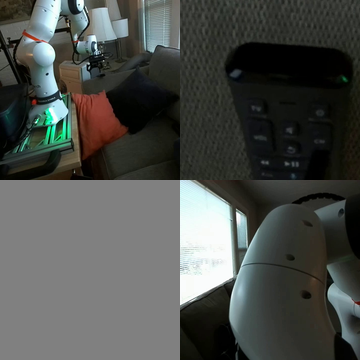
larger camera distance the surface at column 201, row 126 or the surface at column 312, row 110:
the surface at column 201, row 126
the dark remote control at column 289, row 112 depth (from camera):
16 cm
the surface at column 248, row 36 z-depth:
20 cm
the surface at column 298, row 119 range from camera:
16 cm
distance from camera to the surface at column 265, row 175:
19 cm
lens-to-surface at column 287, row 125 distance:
16 cm
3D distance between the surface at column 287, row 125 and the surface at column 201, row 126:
7 cm
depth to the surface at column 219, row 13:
20 cm
